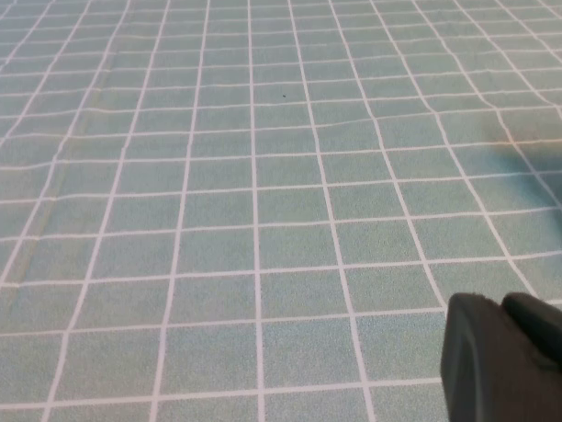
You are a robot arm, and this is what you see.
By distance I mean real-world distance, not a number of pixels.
Give me the direct distance from point [493, 123] to point [497, 315]. Reply in plain English.
15.1 inches
Quick one: depth of point [204, 80]? Reply in plain English.
Estimated at 20.7 inches.
Measure how far point [209, 400] and point [509, 215] are from each other. Reply in plain English.
approx 8.7 inches
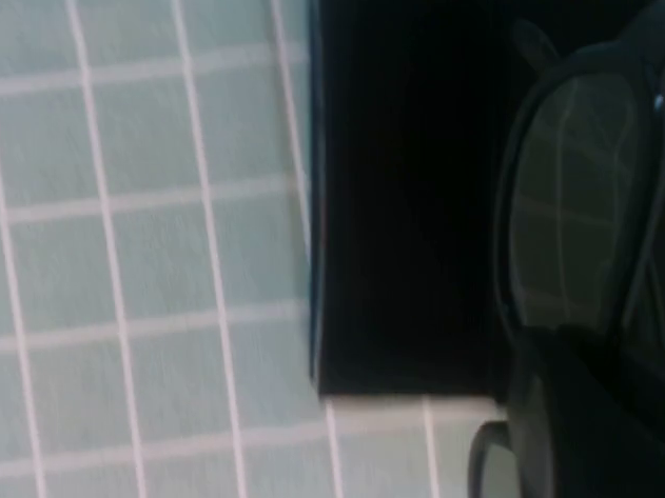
Give me the direct distance from point [161, 419] to point [349, 479]. Reply in plain English.
3.3 inches
Quick one: depth of point [349, 479]? Reply in plain English.
Estimated at 10.8 inches.
Measure how far point [590, 431] and point [274, 162] are from each other. Reply in plain English.
approx 8.1 inches
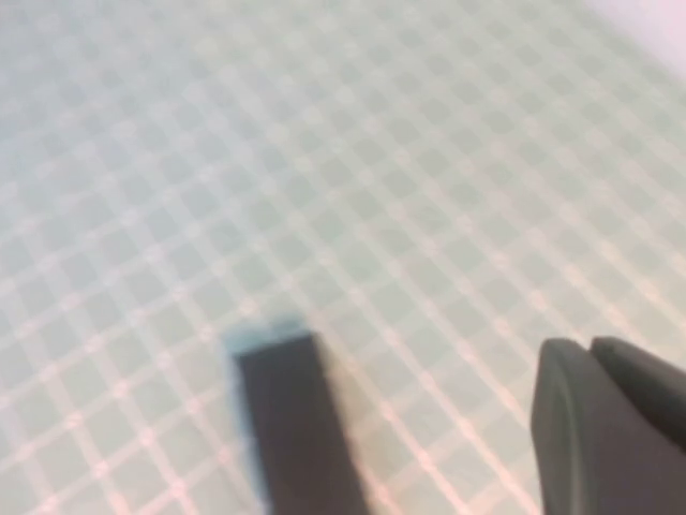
Give me the direct distance from point [159, 279] to point [359, 68]. Reply in plain English.
9.7 inches
Quick one: depth of point [389, 126]? Reply in plain English.
Estimated at 20.3 inches.
Measure how far point [190, 175] and point [389, 126] are from each other. Reply in plain English.
approx 6.3 inches
